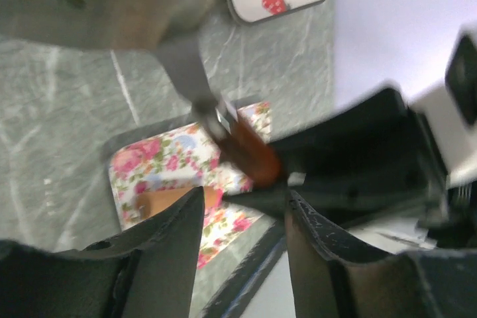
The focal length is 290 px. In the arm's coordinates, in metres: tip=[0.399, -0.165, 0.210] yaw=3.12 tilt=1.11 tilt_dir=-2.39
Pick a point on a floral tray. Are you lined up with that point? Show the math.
Floral tray: pixel (169, 161)
Spot straight below the gripper: (72, 152)
Error right in the image ≈ 0.109 m
Error up in the image ≈ -0.028 m
Image right, in the arm's axes = (cos(yaw), sin(yaw)) = (cos(3.12), sin(3.12)) = (-1.000, 0.022)
Image up, in the arm's axes = (-sin(yaw), cos(yaw)) = (-0.022, -1.000)
Move = error right · image right + error up · image up = 0.109 · (-1.000, 0.022) + (-0.028) · (-0.022, -1.000) = (-0.108, 0.030) m
New position = tip + move = (0.399, -0.165) + (-0.108, 0.030) = (0.291, -0.135) m
Length of the move = √((-0.108)² + 0.030²) = 0.112 m
Lined up (within 0.02 m)? 0.112 ≥ 0.02, so no
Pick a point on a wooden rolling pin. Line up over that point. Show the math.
Wooden rolling pin: pixel (154, 201)
Spot straight below the gripper: (72, 152)
Error right in the image ≈ 0.066 m
Error up in the image ≈ -0.062 m
Image right, in the arm's axes = (cos(yaw), sin(yaw)) = (cos(3.12), sin(3.12)) = (-1.000, 0.022)
Image up, in the arm's axes = (-sin(yaw), cos(yaw)) = (-0.022, -1.000)
Move = error right · image right + error up · image up = 0.066 · (-1.000, 0.022) + (-0.062) · (-0.022, -1.000) = (-0.065, 0.063) m
New position = tip + move = (0.399, -0.165) + (-0.065, 0.063) = (0.334, -0.102) m
Length of the move = √((-0.065)² + 0.063²) = 0.091 m
Lined up to begin with (within 0.02 m)? 0.091 ≥ 0.02, so no
